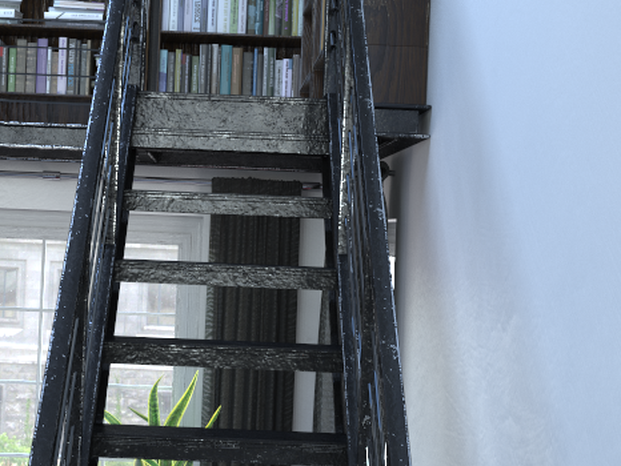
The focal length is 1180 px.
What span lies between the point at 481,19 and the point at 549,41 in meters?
0.60

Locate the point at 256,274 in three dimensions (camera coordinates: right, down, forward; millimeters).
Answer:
(-130, 100, 2827)

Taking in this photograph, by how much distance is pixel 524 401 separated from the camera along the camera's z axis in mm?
2242

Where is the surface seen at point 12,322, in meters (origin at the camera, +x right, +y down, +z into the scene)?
(-1.40, 0.42, 5.46)

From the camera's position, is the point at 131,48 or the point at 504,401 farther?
the point at 131,48

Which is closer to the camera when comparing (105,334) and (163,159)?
(105,334)

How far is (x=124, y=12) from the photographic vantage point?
9.11 ft

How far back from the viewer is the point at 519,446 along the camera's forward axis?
2267mm

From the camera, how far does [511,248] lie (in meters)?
2.39

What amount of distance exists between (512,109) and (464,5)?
614mm

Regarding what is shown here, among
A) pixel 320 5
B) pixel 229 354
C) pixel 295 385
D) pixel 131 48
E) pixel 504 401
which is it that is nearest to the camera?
pixel 504 401

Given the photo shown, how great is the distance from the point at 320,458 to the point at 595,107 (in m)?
0.98

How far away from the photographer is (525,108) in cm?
232

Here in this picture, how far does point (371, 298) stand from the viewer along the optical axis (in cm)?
227

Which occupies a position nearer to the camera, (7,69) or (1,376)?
(7,69)

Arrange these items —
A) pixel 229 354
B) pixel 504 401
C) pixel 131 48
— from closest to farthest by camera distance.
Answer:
pixel 504 401, pixel 229 354, pixel 131 48

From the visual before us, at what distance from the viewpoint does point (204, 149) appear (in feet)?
10.8

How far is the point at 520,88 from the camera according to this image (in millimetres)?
2367

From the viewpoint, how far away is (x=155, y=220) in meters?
5.49

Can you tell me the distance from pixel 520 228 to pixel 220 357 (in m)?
0.74

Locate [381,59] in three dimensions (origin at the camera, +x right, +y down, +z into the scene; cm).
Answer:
(20, -50, 342)

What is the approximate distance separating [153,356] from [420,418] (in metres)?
0.99

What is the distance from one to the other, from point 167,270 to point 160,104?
2.13 ft
